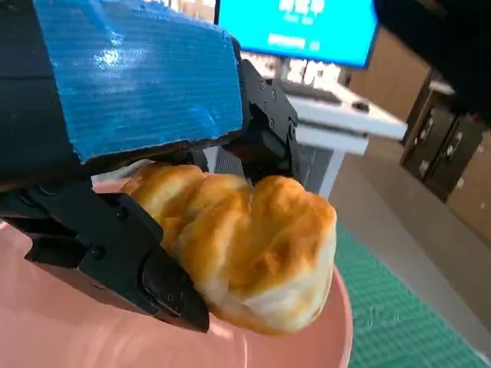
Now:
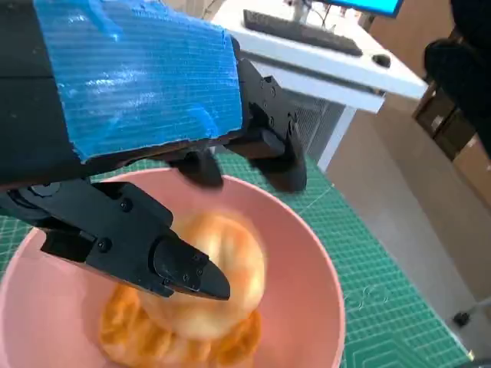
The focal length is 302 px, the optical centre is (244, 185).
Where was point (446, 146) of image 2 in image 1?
[437, 188]
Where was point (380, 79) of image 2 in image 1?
[362, 122]
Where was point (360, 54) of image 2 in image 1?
[340, 101]
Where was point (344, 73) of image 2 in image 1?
[327, 119]
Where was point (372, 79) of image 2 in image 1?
[354, 123]
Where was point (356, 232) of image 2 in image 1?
[355, 252]
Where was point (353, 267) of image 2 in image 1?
[356, 287]
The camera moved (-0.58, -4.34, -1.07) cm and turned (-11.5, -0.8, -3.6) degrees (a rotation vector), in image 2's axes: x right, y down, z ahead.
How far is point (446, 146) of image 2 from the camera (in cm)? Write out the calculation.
In image 1: (437, 188)
Lens distortion: small
Corrected for the turn = (437, 188) rotated by (11.5, 0.8, 3.6) degrees = (447, 139)
Shift in y = 139 - 146 = -7 px, too small to triangulate
Estimated depth ≈ 228.0 cm
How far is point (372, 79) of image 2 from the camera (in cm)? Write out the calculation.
In image 1: (354, 123)
Lens distortion: small
Corrected for the turn = (354, 123) rotated by (11.5, 0.8, 3.6) degrees = (372, 64)
Shift in y = 64 - 79 = -15 px
Pixels from centre = 64 - 185 = -121 px
Depth = (focal length * move down - pixels from centre * move ahead) / shift = (302 * (-4.34) - (-121) * (-1.07)) / (-15) = (-1310.68 - 129.47) / (-15) = -1440.15 / (-15) = 96.0 cm
